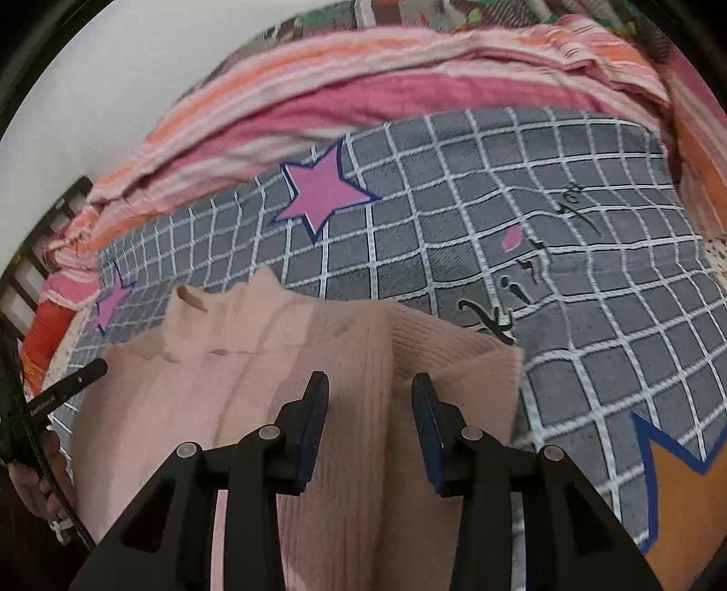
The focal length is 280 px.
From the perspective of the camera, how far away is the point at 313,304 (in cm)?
19.4

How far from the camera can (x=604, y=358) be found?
0.117 m

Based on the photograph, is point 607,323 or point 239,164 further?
point 239,164

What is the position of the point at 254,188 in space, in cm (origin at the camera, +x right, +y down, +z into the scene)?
(-14.4, -15.3, 30.9)

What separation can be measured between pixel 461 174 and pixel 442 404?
22.2 centimetres

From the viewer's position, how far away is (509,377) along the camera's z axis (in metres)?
0.111

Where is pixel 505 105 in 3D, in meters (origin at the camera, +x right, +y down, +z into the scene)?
(0.139, -0.208, 0.203)

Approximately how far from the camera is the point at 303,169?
0.914 ft

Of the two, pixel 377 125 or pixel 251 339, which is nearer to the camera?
pixel 251 339

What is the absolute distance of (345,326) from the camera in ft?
0.537

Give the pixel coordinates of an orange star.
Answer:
[682, 500]

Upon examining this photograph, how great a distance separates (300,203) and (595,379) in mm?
304

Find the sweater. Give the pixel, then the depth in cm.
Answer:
(273, 355), 17.1 cm

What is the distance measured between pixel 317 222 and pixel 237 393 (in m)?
0.182

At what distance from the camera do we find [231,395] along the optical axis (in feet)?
0.502

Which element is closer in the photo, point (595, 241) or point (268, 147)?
point (595, 241)

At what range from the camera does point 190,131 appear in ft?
0.885

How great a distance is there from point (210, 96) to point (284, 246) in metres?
0.280

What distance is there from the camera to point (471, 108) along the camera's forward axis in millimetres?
215
